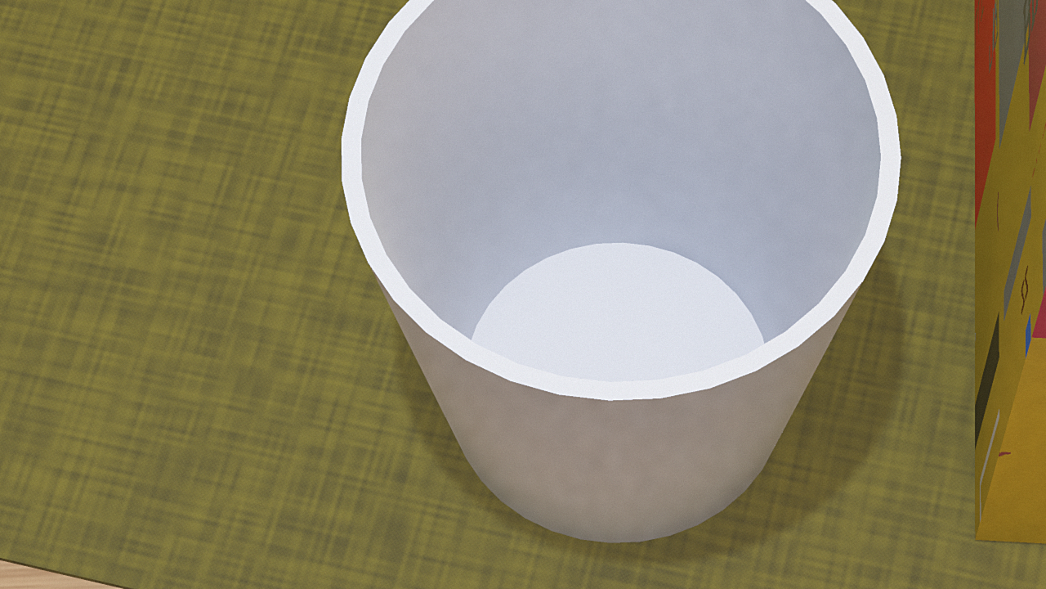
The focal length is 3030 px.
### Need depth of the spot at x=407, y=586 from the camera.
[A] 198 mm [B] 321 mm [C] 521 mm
C

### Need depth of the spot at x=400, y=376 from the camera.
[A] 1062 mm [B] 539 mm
B

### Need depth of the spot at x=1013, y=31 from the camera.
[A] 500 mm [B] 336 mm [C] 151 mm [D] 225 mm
A

